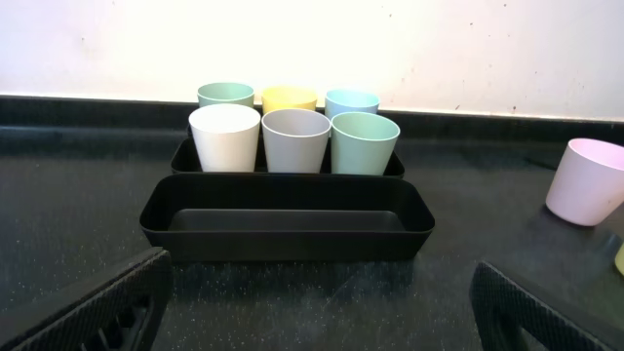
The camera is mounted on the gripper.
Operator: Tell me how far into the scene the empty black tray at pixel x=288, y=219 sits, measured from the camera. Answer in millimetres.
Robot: 344 millimeters.
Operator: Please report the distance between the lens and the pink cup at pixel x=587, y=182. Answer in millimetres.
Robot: 354 millimeters.
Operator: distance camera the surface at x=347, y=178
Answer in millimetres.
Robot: 339 millimeters.
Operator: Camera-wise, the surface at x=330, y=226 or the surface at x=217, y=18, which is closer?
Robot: The surface at x=330, y=226.
